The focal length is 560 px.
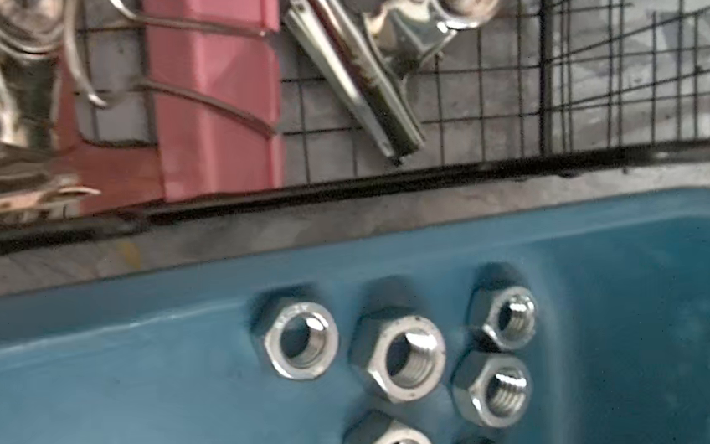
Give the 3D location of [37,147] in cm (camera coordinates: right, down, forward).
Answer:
(-6.6, -1.6, 10.8)

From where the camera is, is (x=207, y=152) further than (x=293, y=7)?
No

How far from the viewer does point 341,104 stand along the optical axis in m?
0.164

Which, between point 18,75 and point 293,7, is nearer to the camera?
point 18,75

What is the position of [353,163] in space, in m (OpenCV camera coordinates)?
(-0.002, -0.015, 0.167)

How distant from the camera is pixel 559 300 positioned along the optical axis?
185mm

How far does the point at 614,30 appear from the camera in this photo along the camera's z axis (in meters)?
0.212

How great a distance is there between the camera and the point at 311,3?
0.154 meters

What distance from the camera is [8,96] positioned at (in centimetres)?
10.4

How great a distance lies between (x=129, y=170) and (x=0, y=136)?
29mm

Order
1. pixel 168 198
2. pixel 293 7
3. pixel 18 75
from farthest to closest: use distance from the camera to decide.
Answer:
1. pixel 293 7
2. pixel 168 198
3. pixel 18 75

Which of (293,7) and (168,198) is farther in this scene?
(293,7)

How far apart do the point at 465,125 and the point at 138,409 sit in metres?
0.123

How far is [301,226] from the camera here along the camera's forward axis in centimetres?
16.2

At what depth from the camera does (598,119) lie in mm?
214

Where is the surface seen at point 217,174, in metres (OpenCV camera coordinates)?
(-0.033, -0.010, 0.130)

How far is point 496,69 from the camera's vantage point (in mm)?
192

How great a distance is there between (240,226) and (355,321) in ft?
0.139

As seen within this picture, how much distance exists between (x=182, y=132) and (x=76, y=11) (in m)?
0.035

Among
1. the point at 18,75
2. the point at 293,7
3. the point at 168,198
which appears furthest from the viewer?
the point at 293,7

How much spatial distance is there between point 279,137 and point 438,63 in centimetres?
5.8

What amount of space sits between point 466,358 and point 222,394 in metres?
0.080

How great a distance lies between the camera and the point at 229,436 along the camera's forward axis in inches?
5.89
